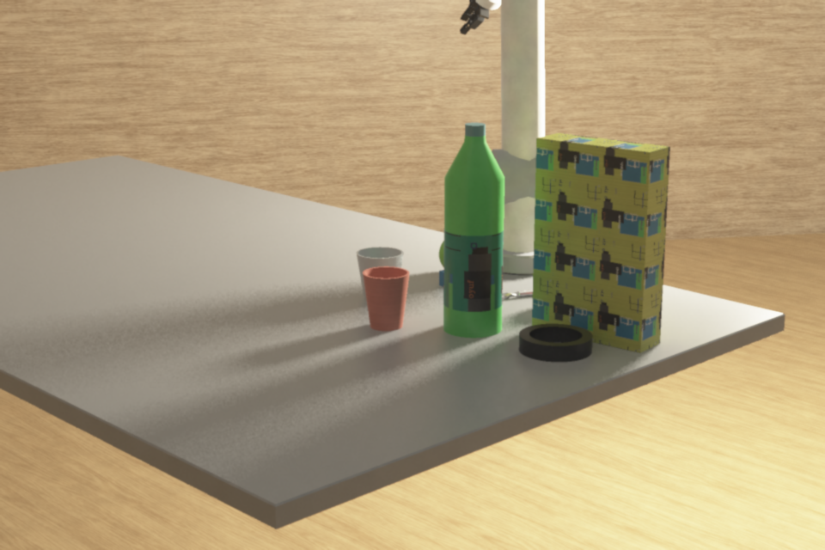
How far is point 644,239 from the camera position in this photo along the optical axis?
190.7 cm

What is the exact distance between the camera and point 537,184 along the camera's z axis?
2001mm

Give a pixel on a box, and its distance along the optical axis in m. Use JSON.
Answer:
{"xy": [601, 237], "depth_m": 1.951}

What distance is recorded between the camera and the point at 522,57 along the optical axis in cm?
230.3

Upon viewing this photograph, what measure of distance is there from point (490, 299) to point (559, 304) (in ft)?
0.34

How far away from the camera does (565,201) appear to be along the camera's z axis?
197.7cm

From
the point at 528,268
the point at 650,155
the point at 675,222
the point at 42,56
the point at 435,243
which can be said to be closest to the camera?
the point at 650,155

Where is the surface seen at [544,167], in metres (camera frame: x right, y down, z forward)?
(0.192, -0.157, 1.987)

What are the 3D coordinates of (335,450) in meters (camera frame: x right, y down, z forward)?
(-0.090, 0.206, 1.604)

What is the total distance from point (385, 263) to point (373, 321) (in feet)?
0.48

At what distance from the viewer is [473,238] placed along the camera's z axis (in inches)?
77.89

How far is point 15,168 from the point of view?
5197mm

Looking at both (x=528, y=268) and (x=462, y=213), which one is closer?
(x=462, y=213)

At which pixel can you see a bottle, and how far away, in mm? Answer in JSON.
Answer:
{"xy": [473, 240], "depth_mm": 1979}

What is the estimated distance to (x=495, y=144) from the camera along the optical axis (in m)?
5.51

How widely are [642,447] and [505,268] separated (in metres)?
1.36

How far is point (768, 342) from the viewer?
441.0 cm

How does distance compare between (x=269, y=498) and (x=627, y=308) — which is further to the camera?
(x=627, y=308)

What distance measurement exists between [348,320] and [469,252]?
0.24 meters
